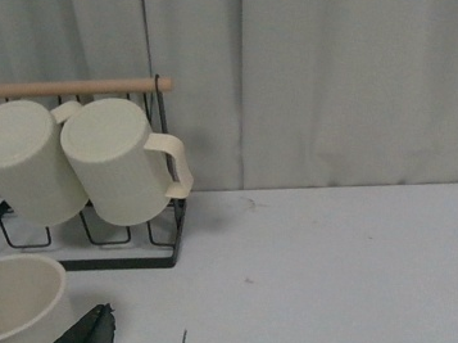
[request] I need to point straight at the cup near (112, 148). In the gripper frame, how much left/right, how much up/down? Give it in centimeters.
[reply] left: 13.1 centimetres and down: 11.0 centimetres
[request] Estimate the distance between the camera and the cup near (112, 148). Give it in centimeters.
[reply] about 42.1 centimetres
